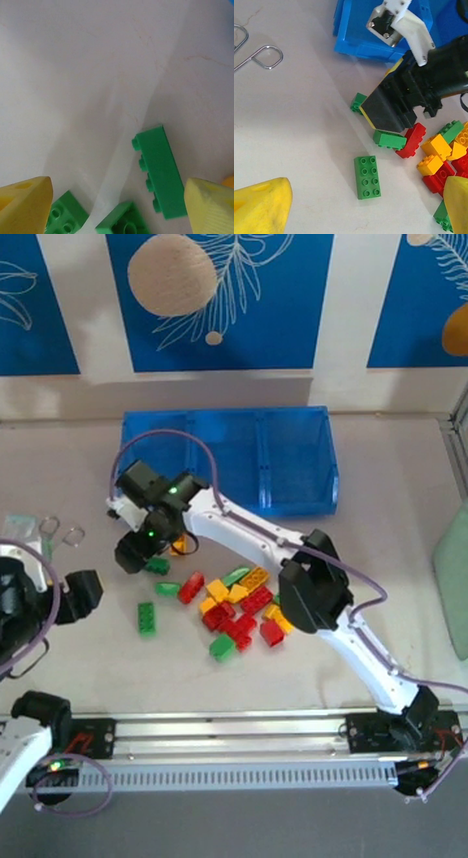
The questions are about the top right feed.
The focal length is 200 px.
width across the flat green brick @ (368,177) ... 34 millimetres
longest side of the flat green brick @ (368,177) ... 62 millimetres
